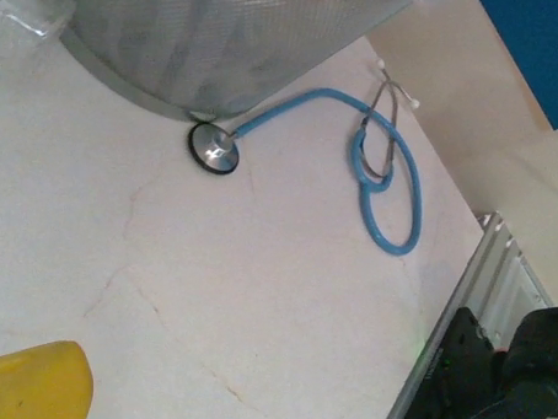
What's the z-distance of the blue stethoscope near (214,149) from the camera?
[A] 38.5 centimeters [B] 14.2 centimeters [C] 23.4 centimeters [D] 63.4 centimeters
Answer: A
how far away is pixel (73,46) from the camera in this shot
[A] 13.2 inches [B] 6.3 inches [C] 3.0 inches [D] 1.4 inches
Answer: A
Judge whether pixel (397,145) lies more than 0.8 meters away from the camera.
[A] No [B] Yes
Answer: A
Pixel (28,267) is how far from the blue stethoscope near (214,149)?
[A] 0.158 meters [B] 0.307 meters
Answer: A
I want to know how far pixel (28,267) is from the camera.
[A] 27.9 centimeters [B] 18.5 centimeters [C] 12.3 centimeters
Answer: A
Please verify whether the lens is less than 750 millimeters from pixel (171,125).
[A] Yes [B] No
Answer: A
